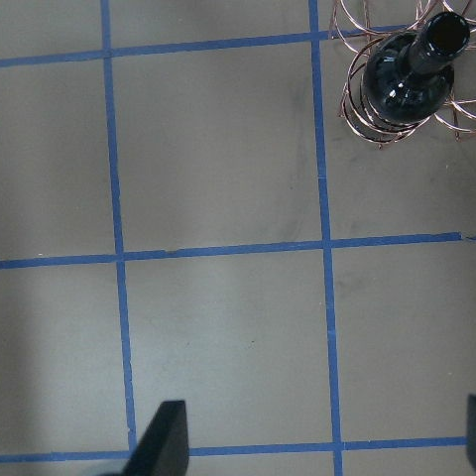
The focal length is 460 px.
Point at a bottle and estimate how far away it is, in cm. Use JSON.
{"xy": [410, 74], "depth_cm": 33.4}
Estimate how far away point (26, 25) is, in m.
0.54
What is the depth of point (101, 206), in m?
0.54
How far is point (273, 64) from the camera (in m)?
0.53
